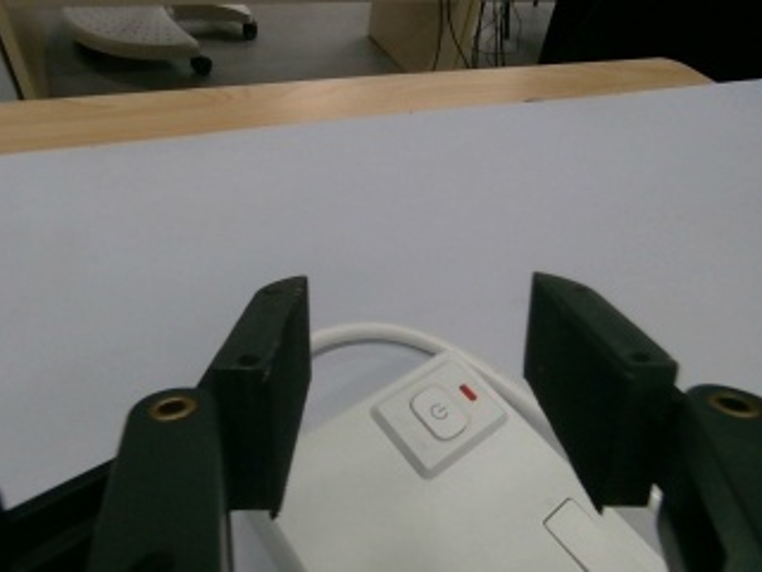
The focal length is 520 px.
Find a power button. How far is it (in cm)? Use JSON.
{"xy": [434, 408], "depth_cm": 16.5}
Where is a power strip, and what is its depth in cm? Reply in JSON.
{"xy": [434, 487], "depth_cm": 14.9}
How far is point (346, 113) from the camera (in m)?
0.377
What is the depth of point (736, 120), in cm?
42.9
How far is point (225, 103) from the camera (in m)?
0.365
